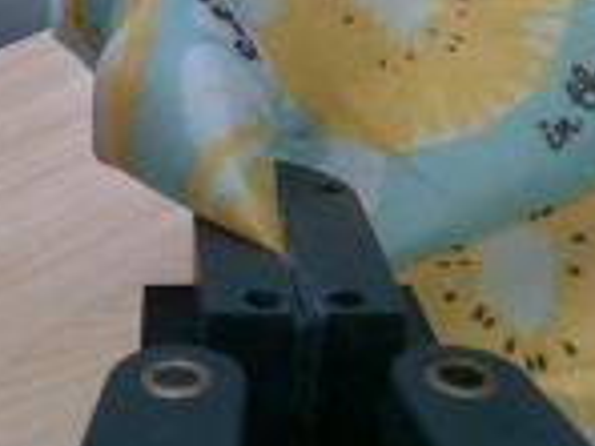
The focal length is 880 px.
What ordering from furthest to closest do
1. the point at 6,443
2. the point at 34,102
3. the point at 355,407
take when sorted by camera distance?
the point at 34,102, the point at 6,443, the point at 355,407

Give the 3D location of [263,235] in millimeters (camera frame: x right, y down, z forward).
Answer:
(-4, 1, 96)

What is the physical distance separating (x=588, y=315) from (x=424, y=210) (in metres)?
0.029

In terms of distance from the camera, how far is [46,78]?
1.546 feet

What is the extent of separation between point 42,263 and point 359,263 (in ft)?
0.951

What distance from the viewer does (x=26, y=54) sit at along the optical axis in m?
0.494

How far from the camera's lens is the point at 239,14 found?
0.123 m

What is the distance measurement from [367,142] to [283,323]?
0.189 ft

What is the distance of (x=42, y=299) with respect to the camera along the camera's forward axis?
1.120ft

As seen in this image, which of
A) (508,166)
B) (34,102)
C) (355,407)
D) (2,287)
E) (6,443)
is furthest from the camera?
(34,102)

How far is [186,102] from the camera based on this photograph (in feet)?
0.333

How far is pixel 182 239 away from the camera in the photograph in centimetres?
36.1

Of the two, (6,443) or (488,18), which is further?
(6,443)

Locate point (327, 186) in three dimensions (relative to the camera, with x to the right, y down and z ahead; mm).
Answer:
(3, -5, 112)

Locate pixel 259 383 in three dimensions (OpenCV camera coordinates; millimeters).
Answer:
(-4, 15, 83)

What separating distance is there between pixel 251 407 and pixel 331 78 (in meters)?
0.063

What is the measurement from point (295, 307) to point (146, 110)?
0.034 m

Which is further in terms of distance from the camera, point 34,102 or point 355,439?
point 34,102

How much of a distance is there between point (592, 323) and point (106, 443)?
93mm

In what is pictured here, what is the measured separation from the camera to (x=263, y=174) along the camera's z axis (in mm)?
100

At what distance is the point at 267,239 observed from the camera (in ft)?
0.313

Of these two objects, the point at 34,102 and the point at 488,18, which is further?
the point at 34,102

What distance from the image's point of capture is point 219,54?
0.107 meters
